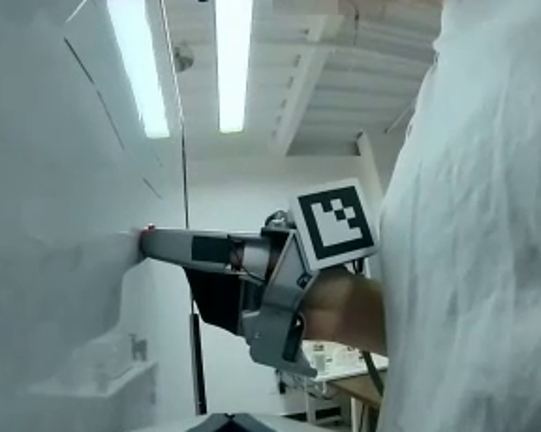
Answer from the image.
If I'm looking through this camera, how far away is the surface at (x=222, y=355)?
2.34 meters
If I'm looking through this camera, how far away is the surface at (x=329, y=260)?
0.21 meters
If I'm looking through this camera, how far away is the surface at (x=372, y=192)?
3.25 meters
If I'm looking through this camera, how far away is the surface at (x=8, y=408)?
0.06 meters
If I'm looking through this camera, how far away is the surface at (x=207, y=79)?
2.07 meters
